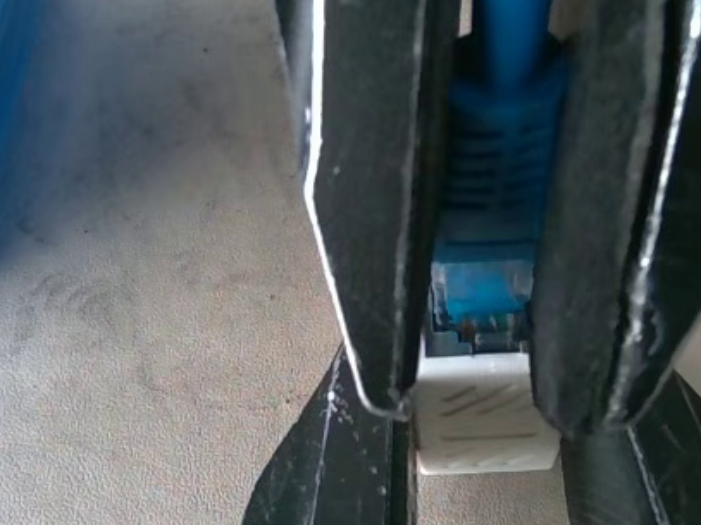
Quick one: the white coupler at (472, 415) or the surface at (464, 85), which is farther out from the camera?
The white coupler at (472, 415).

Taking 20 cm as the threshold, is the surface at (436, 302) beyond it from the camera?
No.

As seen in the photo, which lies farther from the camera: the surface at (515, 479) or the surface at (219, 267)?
The surface at (219, 267).

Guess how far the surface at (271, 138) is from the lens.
13.6 cm.

